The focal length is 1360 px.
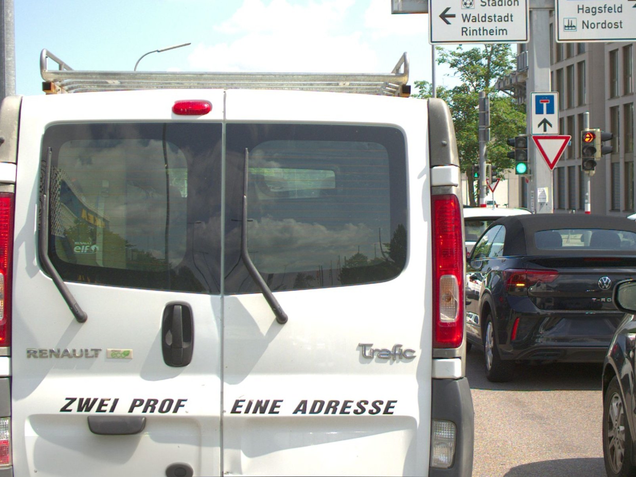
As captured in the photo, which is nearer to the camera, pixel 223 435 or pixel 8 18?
pixel 223 435

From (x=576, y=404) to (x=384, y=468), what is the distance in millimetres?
6305

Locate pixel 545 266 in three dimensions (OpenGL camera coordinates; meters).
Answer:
(1.94, -0.24, -11.58)

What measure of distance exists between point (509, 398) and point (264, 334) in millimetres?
6736

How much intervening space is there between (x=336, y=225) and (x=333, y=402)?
2279 mm

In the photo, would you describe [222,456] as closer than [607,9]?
Yes

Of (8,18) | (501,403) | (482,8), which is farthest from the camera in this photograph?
(482,8)

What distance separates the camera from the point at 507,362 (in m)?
11.9

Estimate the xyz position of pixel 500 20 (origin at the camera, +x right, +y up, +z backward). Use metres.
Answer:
(3.81, 4.51, -28.41)

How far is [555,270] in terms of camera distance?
11522mm

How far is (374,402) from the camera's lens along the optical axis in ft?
16.1

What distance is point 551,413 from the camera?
10469 mm

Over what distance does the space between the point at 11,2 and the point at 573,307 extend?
5943 mm

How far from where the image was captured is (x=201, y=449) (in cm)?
490

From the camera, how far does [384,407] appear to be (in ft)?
16.1

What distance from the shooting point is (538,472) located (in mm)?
8067

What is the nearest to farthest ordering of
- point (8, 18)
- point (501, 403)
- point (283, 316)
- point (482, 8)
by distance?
1. point (283, 316)
2. point (501, 403)
3. point (8, 18)
4. point (482, 8)

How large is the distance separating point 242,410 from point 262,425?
92 mm

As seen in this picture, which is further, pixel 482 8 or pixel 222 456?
pixel 482 8

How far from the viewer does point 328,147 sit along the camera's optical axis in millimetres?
4907

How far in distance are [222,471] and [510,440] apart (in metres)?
4.74

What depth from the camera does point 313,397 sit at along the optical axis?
4.90 meters

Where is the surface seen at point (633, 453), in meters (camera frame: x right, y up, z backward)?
(1.72, -1.16, -7.45)
